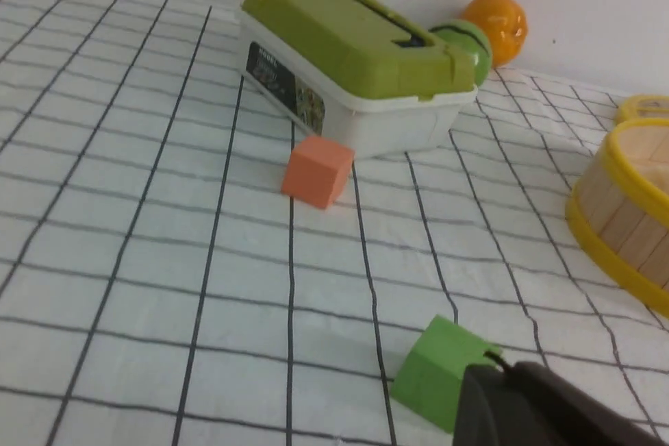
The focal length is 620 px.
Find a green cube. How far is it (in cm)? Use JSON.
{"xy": [436, 370], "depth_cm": 28.0}
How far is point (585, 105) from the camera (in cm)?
70.9
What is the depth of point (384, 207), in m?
0.446
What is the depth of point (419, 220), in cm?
44.1
